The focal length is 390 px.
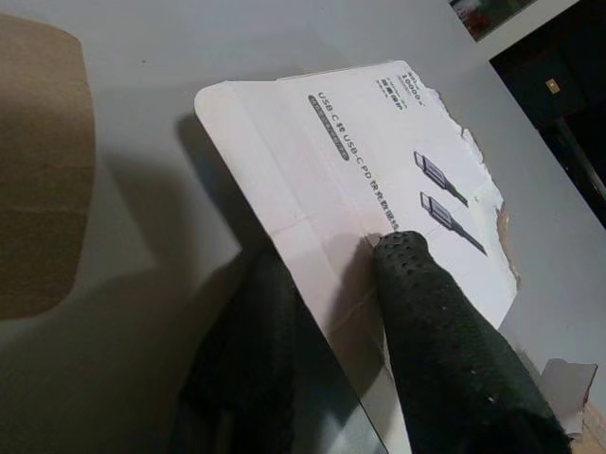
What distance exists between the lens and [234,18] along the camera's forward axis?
0.436 feet

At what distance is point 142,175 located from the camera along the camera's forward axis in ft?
0.289

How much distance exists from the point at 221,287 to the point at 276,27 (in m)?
0.109

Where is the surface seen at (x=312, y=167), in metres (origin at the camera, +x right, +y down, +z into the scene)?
(0.003, -0.016, 0.105)

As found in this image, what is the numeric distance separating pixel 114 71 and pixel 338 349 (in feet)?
0.279

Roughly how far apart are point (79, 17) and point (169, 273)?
6.7 cm

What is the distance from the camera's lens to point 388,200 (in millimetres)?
122

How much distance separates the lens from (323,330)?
0.084 meters

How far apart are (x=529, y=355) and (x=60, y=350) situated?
20.1cm

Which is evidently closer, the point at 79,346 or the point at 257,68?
the point at 79,346

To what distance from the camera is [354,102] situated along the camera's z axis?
5.28 inches

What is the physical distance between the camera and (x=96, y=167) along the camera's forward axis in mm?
81

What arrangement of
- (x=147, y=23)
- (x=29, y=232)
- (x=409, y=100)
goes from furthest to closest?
(x=409, y=100)
(x=147, y=23)
(x=29, y=232)

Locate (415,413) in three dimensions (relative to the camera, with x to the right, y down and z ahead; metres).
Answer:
(0.018, 0.030, 0.062)

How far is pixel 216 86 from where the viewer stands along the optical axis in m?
0.097

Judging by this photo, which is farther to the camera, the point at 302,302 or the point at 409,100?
the point at 409,100

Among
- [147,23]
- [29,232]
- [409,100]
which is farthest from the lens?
[409,100]

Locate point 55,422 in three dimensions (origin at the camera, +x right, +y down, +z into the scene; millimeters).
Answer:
(-41, 32, 63)

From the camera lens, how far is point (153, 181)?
89 millimetres

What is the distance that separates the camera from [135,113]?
0.305 feet

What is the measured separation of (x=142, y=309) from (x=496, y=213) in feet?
0.536

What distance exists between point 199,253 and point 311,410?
0.044m

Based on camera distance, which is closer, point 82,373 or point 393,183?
point 82,373
